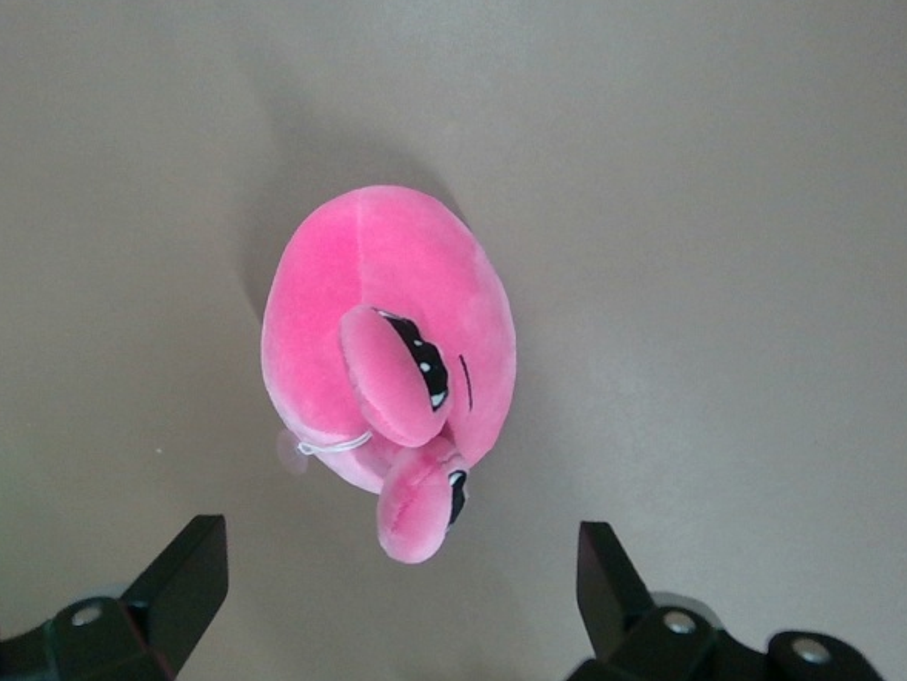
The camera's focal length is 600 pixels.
<question>does the tool need to go right to center on the pink toy located at column 390, row 332
Return a boolean.</question>
<answer>False</answer>
<question>How far off is the pink toy located at column 390, row 332 from whoever took this picture, in cm? Number only.</question>
<answer>25.6</answer>
